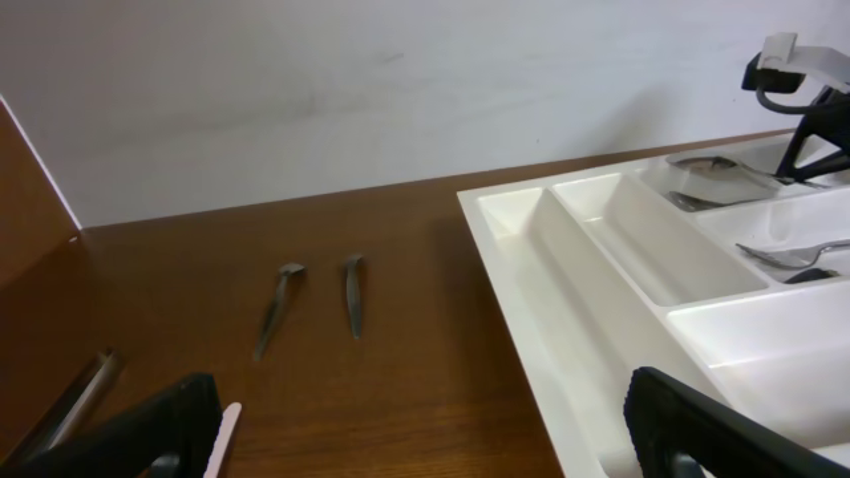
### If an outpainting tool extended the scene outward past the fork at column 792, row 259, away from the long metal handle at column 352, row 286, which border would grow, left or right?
right

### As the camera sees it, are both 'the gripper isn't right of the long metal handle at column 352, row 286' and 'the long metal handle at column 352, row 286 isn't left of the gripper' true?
no

